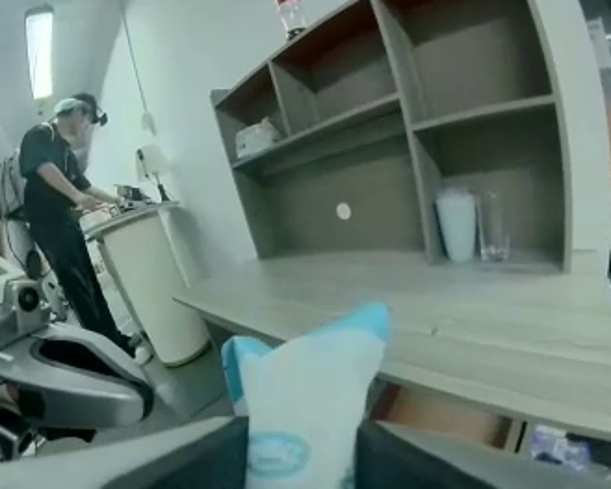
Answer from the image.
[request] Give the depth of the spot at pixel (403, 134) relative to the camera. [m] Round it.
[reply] Its depth is about 0.63 m.
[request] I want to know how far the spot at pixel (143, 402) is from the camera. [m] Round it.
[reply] I'd say 0.14 m.
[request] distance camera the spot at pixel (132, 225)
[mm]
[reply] 1122 mm, roughly.
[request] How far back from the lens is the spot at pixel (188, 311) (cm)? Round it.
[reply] Its depth is about 130 cm.
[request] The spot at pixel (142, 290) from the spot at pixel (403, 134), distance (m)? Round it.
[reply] Roughly 1.21 m.
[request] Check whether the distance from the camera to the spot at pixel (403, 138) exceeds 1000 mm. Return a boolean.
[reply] false
